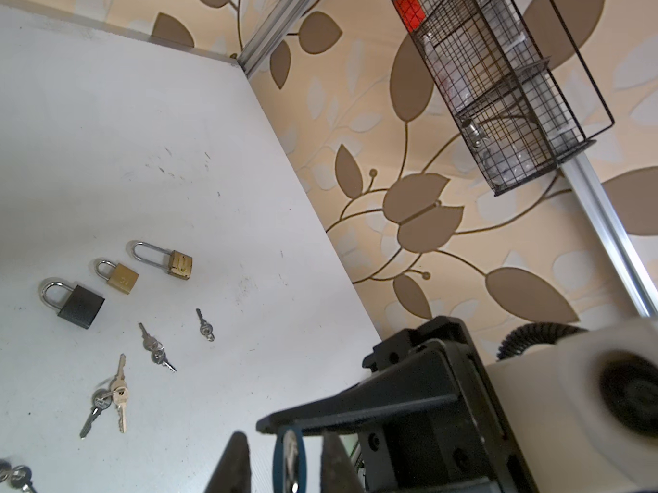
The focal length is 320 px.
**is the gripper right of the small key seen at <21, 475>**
yep

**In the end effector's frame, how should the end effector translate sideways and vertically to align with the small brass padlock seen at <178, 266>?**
0.132 meters left and 0.088 meters down

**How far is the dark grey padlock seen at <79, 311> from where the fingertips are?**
0.292 meters

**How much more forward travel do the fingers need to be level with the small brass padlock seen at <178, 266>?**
0.298 meters

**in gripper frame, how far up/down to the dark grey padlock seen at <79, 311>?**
0.083 meters down

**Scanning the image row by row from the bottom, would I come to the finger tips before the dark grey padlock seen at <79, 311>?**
yep

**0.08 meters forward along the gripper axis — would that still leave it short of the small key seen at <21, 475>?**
yep

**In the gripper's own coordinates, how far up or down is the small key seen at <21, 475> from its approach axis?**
0.156 meters down

